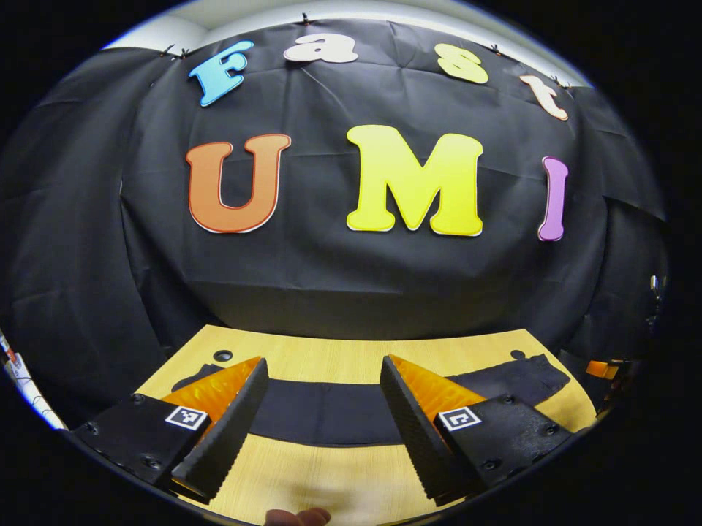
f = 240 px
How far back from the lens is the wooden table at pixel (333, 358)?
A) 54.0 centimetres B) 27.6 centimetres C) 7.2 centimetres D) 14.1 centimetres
A
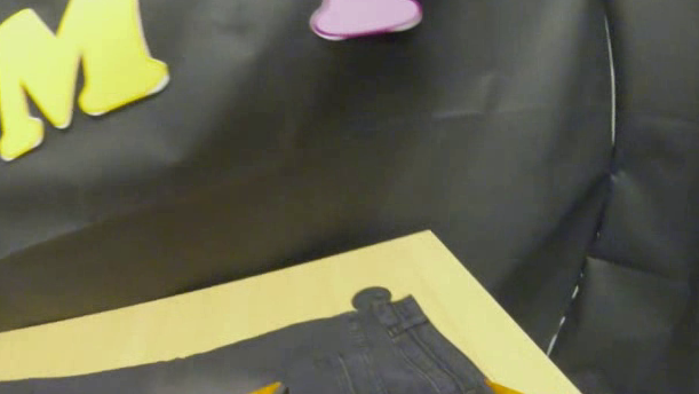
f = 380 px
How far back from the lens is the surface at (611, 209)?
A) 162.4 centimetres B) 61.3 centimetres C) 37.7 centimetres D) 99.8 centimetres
B
